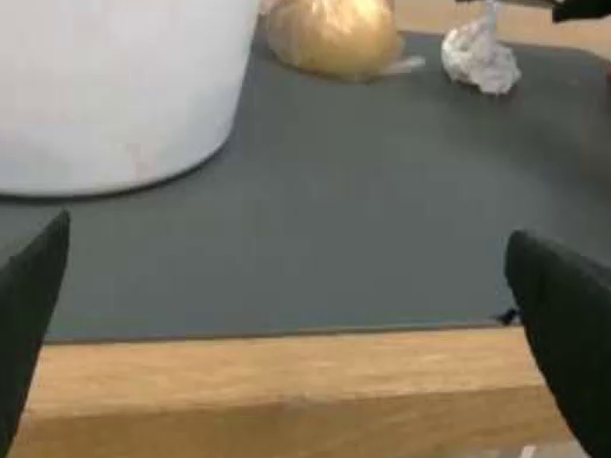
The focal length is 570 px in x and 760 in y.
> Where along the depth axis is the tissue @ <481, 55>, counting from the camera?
Seen from the camera, the tissue @ <481, 55> lies at a depth of 45.0 cm.
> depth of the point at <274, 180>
The picture puts the point at <274, 180> at a depth of 26.8 cm.
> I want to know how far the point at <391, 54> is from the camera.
The camera sees the point at <391, 54> at a depth of 42.4 cm.
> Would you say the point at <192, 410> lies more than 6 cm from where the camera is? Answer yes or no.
Yes.
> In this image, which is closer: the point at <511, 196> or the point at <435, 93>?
Of the point at <435, 93> and the point at <511, 196>, the one nearer the lens is the point at <511, 196>.
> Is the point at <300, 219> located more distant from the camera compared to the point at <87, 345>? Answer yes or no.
Yes.
